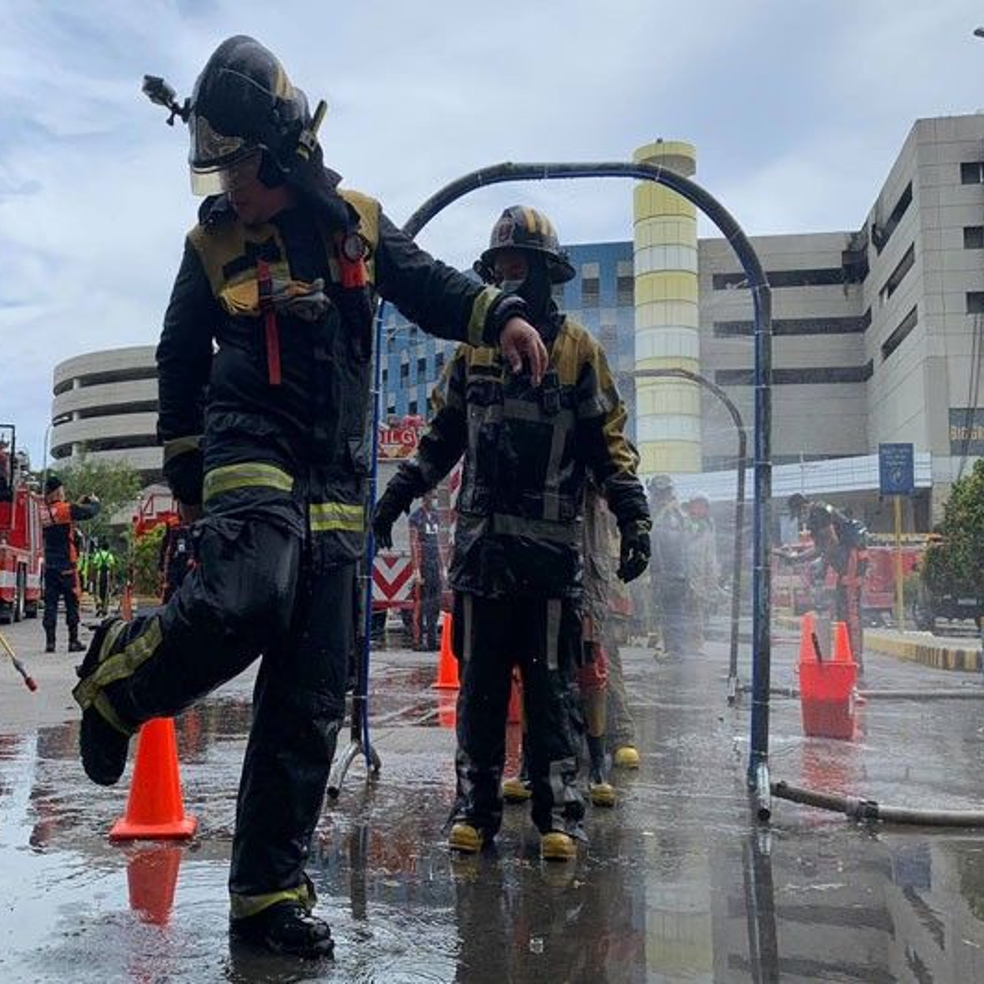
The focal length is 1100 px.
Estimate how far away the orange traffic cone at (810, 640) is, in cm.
708.4
